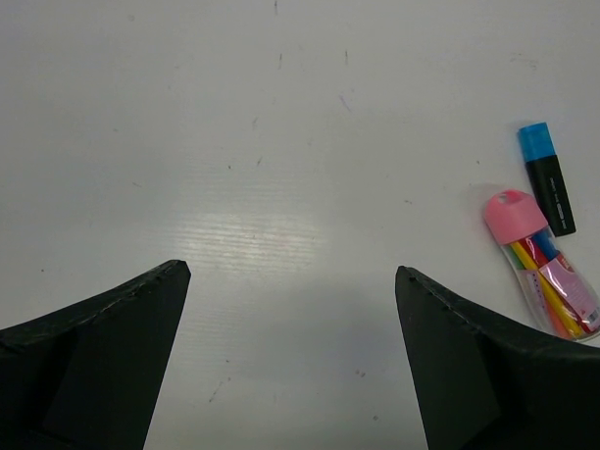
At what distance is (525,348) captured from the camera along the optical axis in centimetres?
6.9

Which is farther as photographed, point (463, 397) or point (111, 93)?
point (111, 93)

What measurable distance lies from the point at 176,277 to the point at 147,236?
0.766ft

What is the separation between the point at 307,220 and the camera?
0.354 metres

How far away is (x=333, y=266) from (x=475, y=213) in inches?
5.51

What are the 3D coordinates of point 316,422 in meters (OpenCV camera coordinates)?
(0.014, 0.172, 0.331)

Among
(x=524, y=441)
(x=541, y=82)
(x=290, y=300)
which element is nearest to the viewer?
(x=524, y=441)

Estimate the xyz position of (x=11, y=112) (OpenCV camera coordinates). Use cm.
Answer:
(-27.6, -10.8, 36.9)

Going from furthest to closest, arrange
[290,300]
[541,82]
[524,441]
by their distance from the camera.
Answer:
1. [541,82]
2. [290,300]
3. [524,441]

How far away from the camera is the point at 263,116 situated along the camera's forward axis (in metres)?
0.366

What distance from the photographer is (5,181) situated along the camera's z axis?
361 mm

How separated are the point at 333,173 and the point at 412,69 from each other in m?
0.129

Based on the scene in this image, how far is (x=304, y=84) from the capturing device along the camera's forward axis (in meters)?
0.370

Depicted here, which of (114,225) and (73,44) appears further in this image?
(73,44)

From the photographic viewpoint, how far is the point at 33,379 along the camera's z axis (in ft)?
0.216

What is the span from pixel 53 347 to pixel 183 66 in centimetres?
35.7

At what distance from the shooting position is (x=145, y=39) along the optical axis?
37.8cm

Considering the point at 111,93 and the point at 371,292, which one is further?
the point at 111,93

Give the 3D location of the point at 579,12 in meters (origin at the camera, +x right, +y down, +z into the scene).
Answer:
(0.278, -0.211, 0.377)

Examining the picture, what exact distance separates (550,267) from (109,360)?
33.0cm

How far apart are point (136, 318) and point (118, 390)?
19mm

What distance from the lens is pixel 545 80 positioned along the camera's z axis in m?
0.368

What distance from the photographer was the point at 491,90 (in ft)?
1.206
